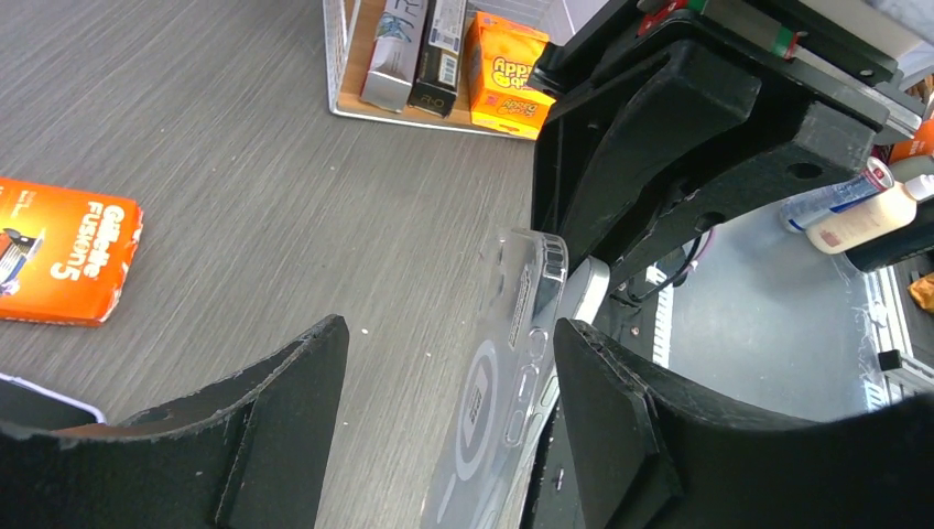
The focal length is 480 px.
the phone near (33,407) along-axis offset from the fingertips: 5 cm
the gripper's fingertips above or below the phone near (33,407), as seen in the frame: Above
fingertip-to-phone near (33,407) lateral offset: Left: 28 cm
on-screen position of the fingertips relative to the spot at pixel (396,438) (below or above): Above
